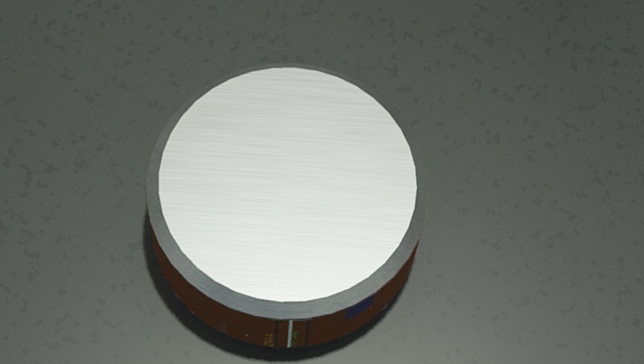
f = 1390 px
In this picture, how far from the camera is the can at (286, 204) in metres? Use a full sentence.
From the lens, the can at (286, 204) is about 0.413 m away.
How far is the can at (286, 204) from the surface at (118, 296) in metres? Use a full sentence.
The vector from the can at (286, 204) to the surface at (118, 296) has a length of 0.065 m.
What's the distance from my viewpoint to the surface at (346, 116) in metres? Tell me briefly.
The depth of the surface at (346, 116) is 0.426 m.
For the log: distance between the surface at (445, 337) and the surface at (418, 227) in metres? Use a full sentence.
The 3D distance between the surface at (445, 337) and the surface at (418, 227) comes to 0.042 m.
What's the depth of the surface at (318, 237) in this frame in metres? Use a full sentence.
The image puts the surface at (318, 237) at a depth of 0.409 m.
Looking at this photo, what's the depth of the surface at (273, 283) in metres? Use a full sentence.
Relative to the camera, the surface at (273, 283) sits at a depth of 0.402 m.
